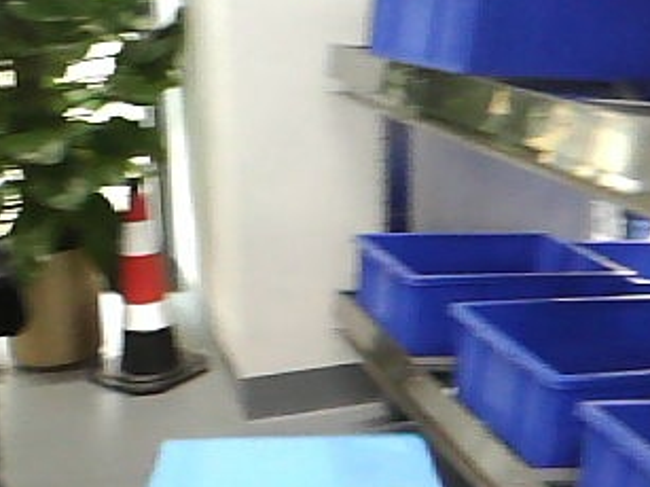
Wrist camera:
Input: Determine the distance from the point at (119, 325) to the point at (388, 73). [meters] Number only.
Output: 1.24
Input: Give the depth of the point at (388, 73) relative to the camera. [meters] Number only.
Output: 1.95
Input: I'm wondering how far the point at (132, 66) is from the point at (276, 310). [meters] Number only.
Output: 0.75
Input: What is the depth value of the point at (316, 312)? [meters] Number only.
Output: 2.42
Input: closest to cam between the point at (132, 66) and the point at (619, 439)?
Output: point at (619, 439)
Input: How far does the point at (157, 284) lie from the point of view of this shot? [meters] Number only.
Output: 2.67
